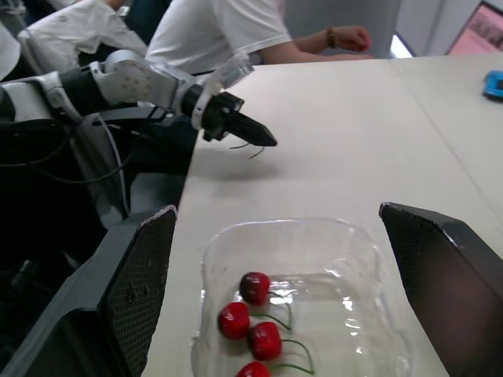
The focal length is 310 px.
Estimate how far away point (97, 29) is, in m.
0.939
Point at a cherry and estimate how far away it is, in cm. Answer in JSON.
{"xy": [233, 317], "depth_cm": 27.8}
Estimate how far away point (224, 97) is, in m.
0.414
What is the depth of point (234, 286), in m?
0.323
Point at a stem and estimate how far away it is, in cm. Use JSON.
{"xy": [273, 294], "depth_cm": 31.2}
